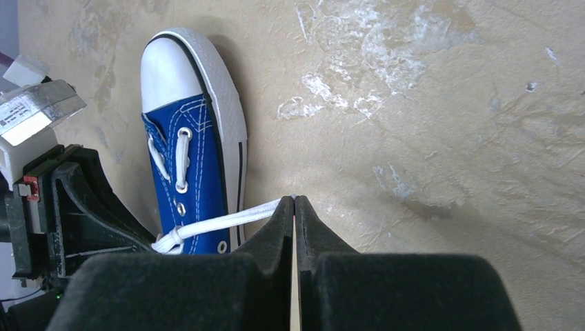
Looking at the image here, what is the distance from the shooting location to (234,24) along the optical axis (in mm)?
209

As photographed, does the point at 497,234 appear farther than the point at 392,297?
Yes

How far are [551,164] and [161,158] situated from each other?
0.226 meters

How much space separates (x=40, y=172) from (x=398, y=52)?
0.248 meters

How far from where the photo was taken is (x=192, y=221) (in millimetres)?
199

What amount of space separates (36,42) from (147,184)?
12.62 inches

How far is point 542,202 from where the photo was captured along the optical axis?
12.5cm

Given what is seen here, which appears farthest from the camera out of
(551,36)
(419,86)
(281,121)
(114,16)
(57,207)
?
(114,16)

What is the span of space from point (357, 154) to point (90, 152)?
0.227 m

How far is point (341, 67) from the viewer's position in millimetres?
169

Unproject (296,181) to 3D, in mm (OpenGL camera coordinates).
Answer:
(-1, -7, -196)

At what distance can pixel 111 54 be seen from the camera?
1.017 feet

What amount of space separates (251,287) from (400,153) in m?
0.135

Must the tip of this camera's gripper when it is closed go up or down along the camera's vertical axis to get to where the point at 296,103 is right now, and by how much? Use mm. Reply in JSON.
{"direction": "up", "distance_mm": 57}

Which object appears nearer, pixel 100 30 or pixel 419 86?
pixel 419 86

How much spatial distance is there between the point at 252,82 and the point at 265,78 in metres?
0.012

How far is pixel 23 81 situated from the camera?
0.215 meters

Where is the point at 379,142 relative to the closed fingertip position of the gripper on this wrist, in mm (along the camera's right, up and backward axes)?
(45, 30, -12)

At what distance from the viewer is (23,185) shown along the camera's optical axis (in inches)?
8.07

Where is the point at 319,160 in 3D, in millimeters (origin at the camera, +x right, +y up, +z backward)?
(13, 6, -185)

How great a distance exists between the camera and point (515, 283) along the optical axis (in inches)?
5.30

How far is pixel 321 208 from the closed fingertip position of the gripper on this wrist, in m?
0.043

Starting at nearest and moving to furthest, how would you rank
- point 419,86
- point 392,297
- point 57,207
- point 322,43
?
point 392,297, point 419,86, point 322,43, point 57,207

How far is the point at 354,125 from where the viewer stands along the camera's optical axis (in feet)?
0.554

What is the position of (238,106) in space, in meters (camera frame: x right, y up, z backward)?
(-0.041, 0.044, -0.206)

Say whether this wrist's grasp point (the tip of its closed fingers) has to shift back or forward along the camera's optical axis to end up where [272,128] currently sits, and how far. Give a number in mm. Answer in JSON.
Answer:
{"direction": "forward", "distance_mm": 52}
